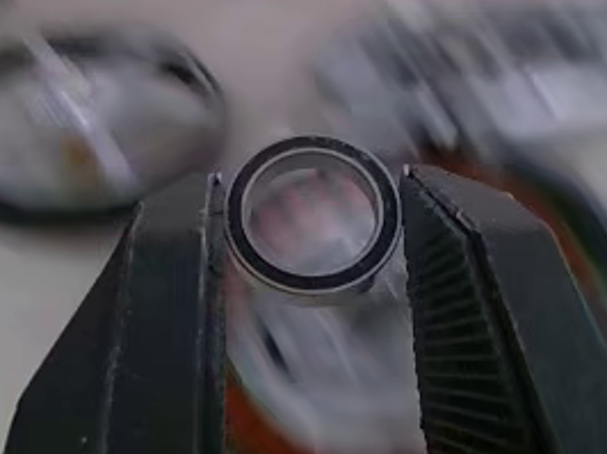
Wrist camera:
How far is the spot at pixel (268, 256) from where the picture was taken? (in cm) Digits only.
9.6
From the camera, how far is the spot at pixel (400, 71)? (in cm) Digits only.
26.0
What's the depth to the spot at pixel (183, 254)? (in cm) Digits only.
7.6
Tell me how far into the scene the spot at pixel (144, 87) sits, measured from the camera. (in cm) Digits only.
27.5
Guess how far the spot at pixel (7, 156) is from the lens. (in cm) Digits only.
26.4
Could you estimate how far the spot at pixel (459, 46) is from the camera? (in cm) Digits only.
26.2
How far away does the spot at pixel (3, 172) sit from the point where this was shot? (in cm) Digits only.
25.9
